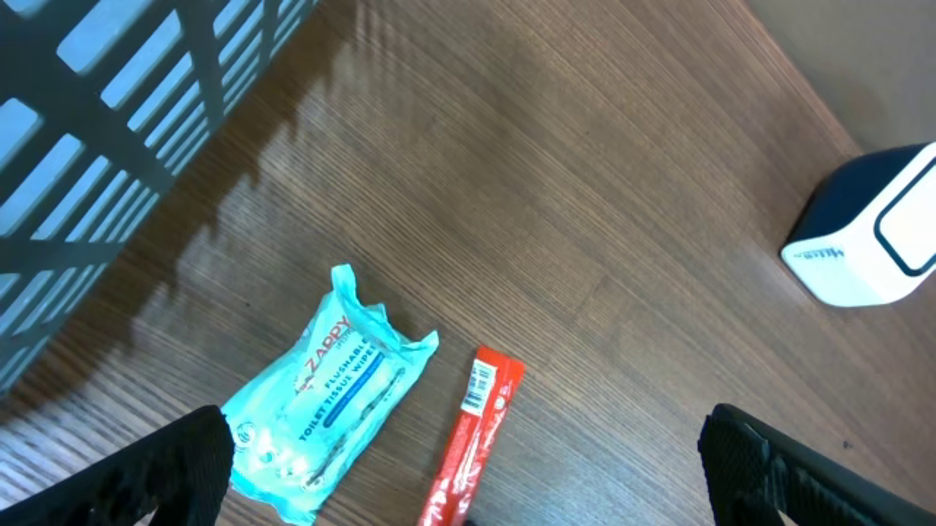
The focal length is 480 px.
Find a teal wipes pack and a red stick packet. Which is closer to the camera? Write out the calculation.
Teal wipes pack: pixel (310, 409), depth: about 24.6 cm
Red stick packet: pixel (499, 370), depth: about 30.8 cm
Comparison: 24.6 < 30.8
Answer: teal wipes pack
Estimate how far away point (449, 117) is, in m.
0.31
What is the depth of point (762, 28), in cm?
41.8
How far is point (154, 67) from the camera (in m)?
0.12
